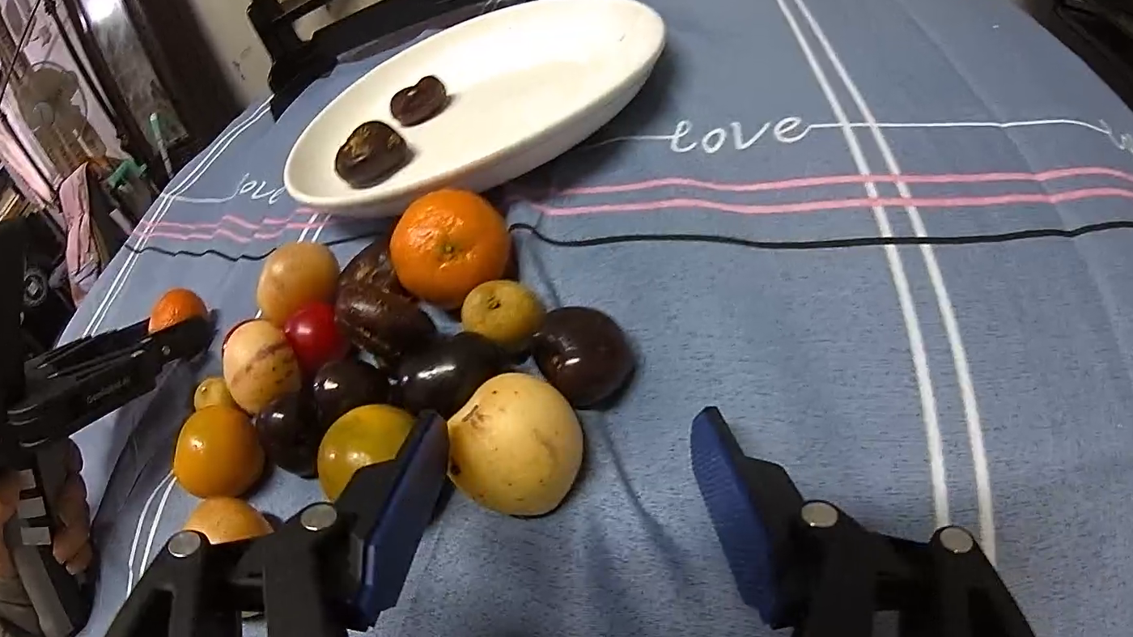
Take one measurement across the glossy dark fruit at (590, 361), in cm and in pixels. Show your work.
Actual span ~ 3.2 cm
Edge pixels: (546, 315), (619, 390)
Span in the image = sqrt((619 - 546)**2 + (390 - 315)**2) = 105 px
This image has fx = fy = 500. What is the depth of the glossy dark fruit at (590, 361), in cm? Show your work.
Depth = focal length * actual span / span in the image = 500 * 3.2 / 105 = 15.2 cm
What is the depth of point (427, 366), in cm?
14.8
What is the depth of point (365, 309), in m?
0.16
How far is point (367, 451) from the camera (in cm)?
12.5
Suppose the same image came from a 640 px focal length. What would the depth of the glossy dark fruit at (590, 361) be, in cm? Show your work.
Depth = focal length * actual span / span in the image = 640 * 3.2 / 105 = 19.5 cm
